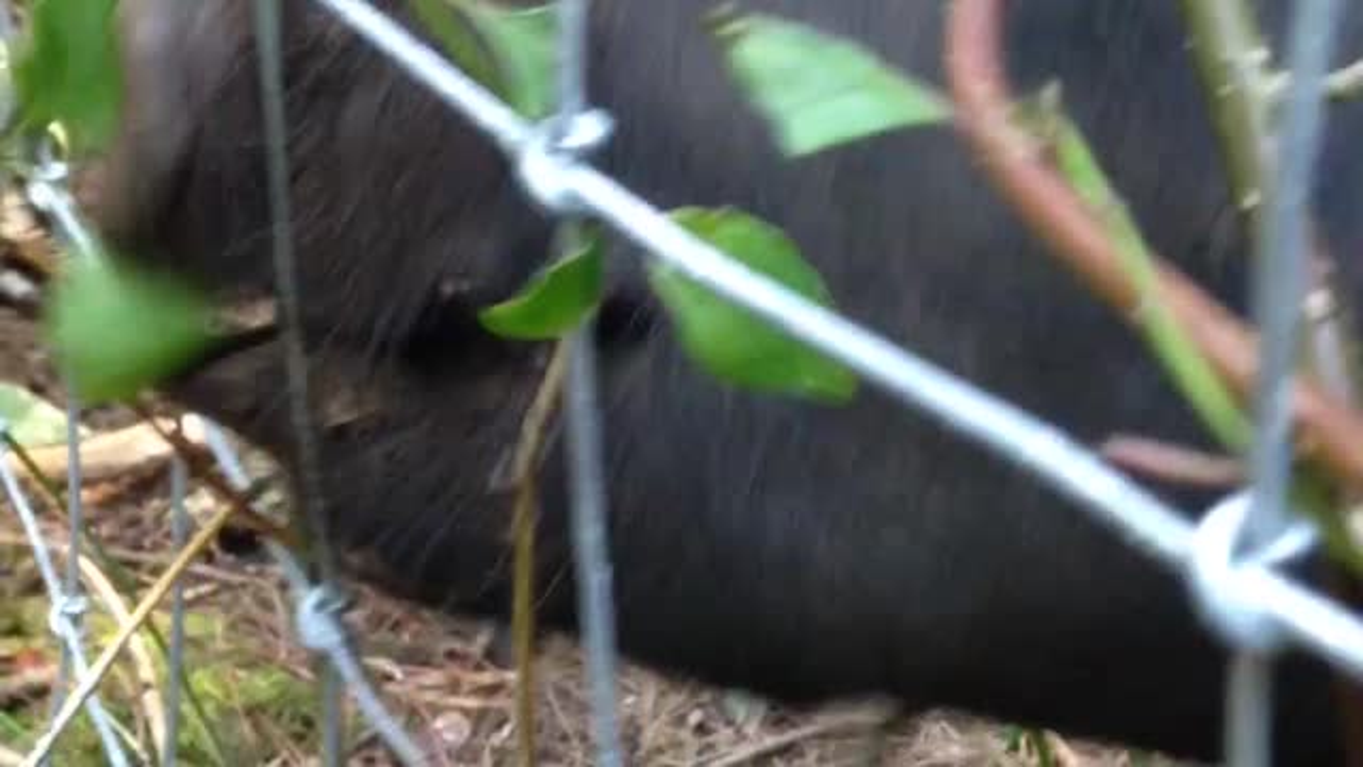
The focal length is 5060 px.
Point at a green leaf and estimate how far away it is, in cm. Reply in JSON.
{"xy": [820, 84], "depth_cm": 56.9}
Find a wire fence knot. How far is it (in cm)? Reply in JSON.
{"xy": [1227, 569], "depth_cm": 50.0}
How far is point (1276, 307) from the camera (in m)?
0.492
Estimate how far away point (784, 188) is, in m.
0.705
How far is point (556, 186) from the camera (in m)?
0.644
